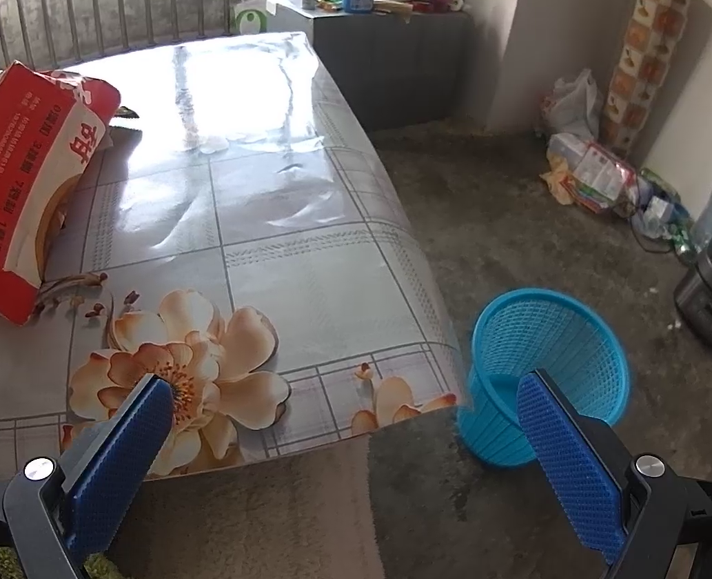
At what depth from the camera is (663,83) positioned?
44.07 inches

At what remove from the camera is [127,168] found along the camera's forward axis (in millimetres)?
291

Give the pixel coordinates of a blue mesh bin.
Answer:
(545, 361)

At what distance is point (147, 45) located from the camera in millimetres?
1865

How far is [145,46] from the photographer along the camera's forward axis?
1867mm

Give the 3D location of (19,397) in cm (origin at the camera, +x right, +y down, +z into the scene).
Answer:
(-17.5, 6.0, 16.5)

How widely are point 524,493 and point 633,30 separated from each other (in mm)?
1403

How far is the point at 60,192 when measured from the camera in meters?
0.200

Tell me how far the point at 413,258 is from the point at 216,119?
227 mm

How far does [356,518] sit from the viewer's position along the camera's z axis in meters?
0.238

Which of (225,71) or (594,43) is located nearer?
(225,71)

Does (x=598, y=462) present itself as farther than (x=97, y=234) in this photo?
No

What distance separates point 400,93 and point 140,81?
0.975 meters

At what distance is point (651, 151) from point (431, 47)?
95.0cm

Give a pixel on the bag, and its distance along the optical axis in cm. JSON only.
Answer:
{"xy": [13, 195], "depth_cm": 17.3}

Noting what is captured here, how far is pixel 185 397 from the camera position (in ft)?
0.590

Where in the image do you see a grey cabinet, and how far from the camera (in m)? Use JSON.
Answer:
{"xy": [378, 57], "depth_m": 1.076}

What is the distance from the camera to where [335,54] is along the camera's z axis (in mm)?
1011

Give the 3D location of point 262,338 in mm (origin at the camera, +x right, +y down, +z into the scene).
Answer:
(-46, 24, 205)

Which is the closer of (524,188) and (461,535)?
(461,535)
